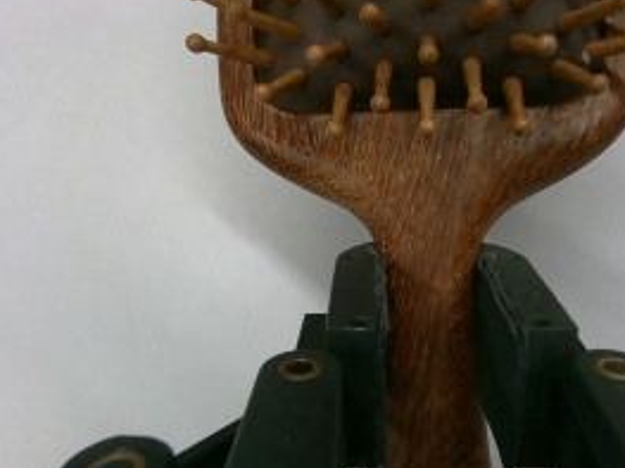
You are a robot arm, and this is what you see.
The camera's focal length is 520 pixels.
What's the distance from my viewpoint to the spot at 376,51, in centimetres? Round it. That's 9 cm.
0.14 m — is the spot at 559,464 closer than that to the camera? yes
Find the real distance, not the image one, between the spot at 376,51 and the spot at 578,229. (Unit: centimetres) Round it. approx 9 cm
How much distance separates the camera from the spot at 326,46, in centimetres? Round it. It's 9 cm away.
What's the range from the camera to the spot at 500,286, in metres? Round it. Close to 0.08 m.
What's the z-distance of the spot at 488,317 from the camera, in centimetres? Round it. Looks like 8 cm.
